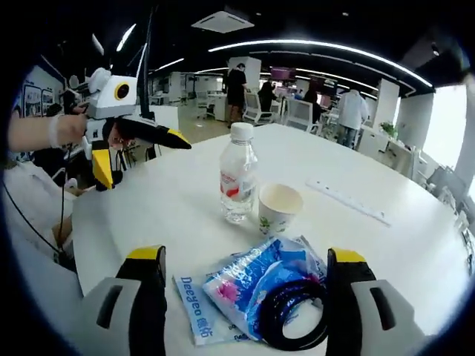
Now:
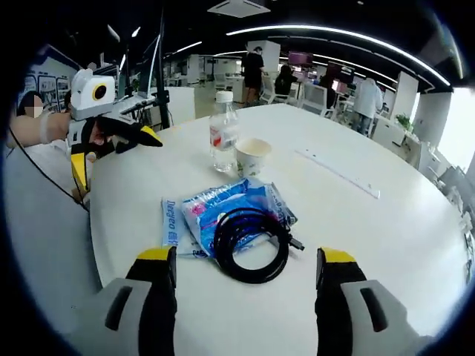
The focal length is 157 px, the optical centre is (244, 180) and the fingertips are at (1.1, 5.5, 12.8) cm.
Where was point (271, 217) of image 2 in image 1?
[311, 280]
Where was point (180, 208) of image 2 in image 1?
[202, 287]
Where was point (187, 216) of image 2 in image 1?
[217, 301]
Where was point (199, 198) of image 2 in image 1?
[225, 273]
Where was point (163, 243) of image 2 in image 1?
[195, 335]
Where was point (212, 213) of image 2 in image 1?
[251, 294]
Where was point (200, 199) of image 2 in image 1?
[227, 275]
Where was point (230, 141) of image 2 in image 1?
[250, 190]
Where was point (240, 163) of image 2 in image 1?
[265, 219]
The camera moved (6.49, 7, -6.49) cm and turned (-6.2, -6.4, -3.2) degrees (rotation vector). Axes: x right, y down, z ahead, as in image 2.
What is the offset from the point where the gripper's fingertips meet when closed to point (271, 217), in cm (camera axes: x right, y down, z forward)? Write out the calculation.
Match in image 1: (311, 280)
Lens distortion: too large to triangulate
Estimated depth ~ 24.1 cm
Right of the camera ~ 4.3 cm
Down from the camera ~ 5.9 cm
Offset = (right, down, depth) - fingertips = (4.3, 5.9, 24.1) - (1.1, 5.5, 12.8) = (3.2, 0.4, 11.3) cm
If I closed now, would that point be between the fingertips? no
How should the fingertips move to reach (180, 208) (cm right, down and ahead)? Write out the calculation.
Match in image 1: (202, 287)
Lens distortion: too large to triangulate
Estimated depth ~ 25.8 cm
Right of the camera ~ -11.2 cm
Down from the camera ~ 5.0 cm
Offset = (right, down, depth) - fingertips = (-11.2, 5.0, 25.8) - (1.1, 5.5, 12.8) = (-12.3, -0.5, 13.0) cm
If I closed now, would that point be between the fingertips? no
